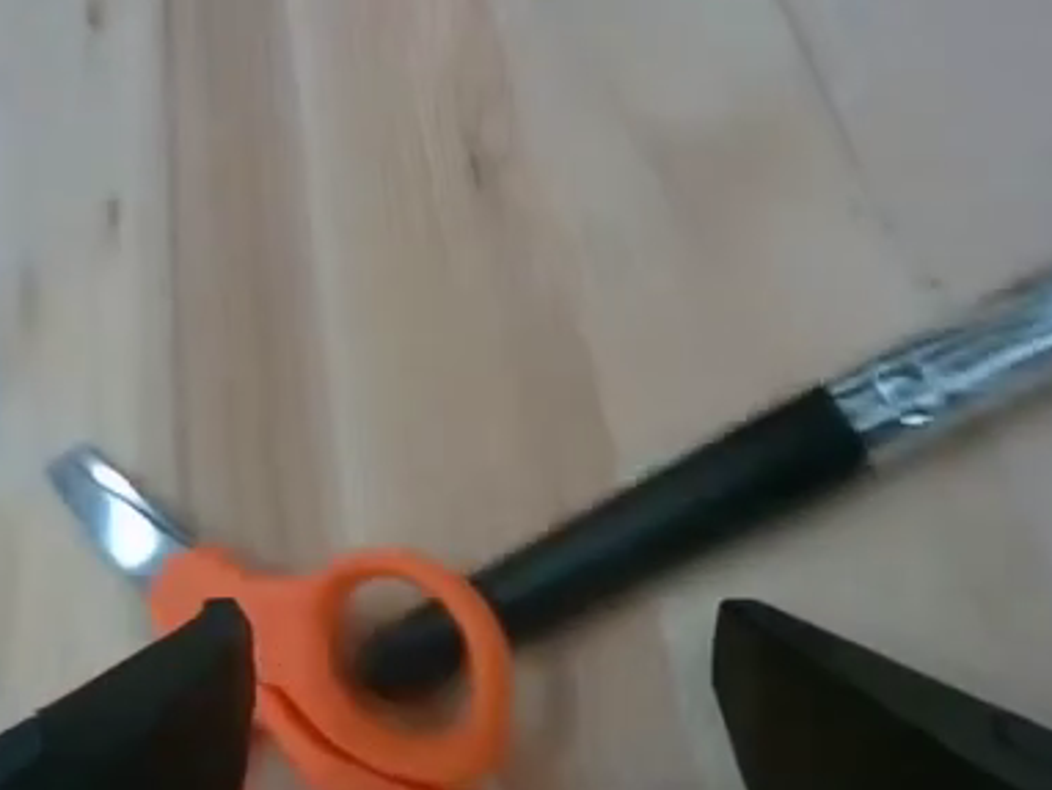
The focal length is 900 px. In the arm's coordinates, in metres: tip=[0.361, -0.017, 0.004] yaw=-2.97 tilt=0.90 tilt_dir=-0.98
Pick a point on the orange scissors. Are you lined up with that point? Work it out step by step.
Orange scissors: pixel (348, 711)
Where the gripper would land if lowered vertically: (538, 661)
Error right in the picture ~ -0.025 m
Error up in the picture ~ -0.005 m
Picture right, in the arm's axes = (cos(yaw), sin(yaw)) = (cos(-2.97), sin(-2.97)) = (-0.985, -0.171)
Picture up, in the arm's axes = (-sin(yaw), cos(yaw)) = (0.171, -0.985)
Move = error right * picture right + error up * picture up = -0.025 * (-0.985, -0.171) + (-0.005) * (0.171, -0.985) = (0.024, 0.009) m
New position = tip + move = (0.361, -0.017) + (0.024, 0.009) = (0.385, -0.008) m
Length of the move = sqrt(0.024**2 + 0.009**2) = 0.026 m
Lined up (within 0.02 m)? 0.026 >= 0.02, so no
